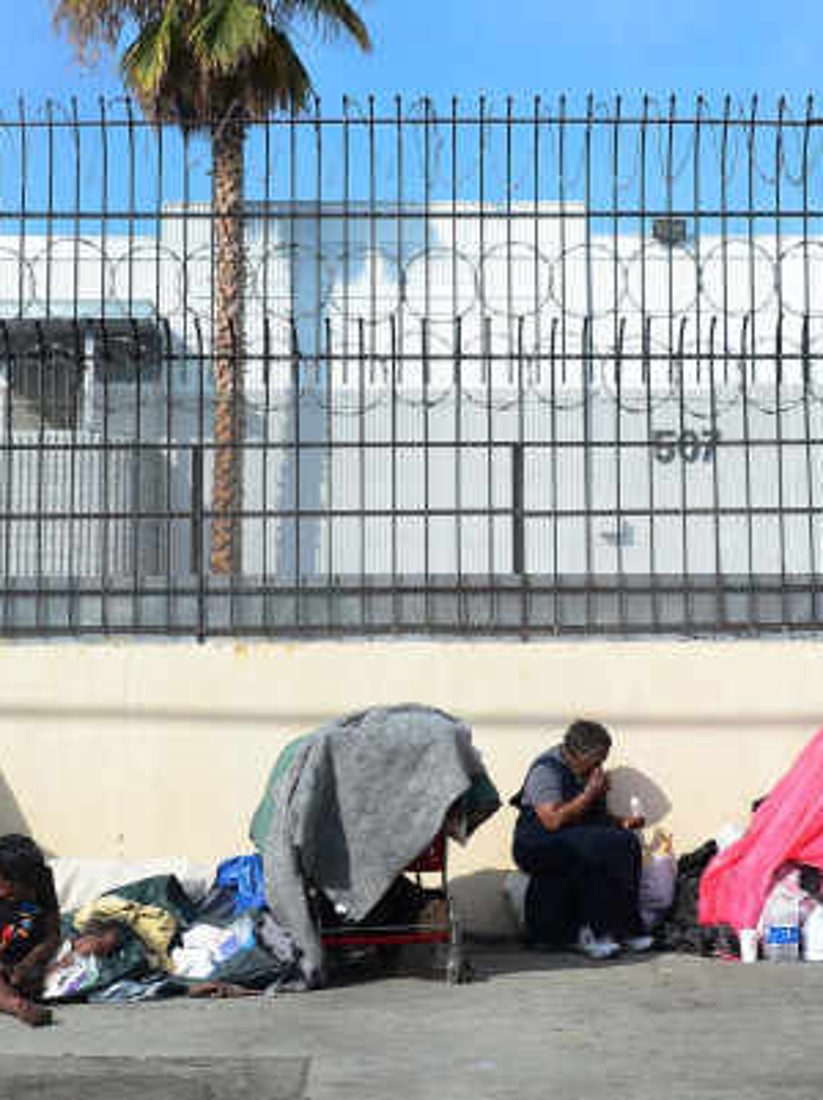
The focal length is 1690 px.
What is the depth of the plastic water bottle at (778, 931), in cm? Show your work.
Endpoints: (780, 891), (779, 961)
Physical span ~ 32.7 cm
Span in pixels = sqrt((780 - 779)**2 + (961 - 891)**2) = 70 px
Distance = focal length * physical span / span in pixels = 1690 * 32.7 / 70 = 789.5 cm
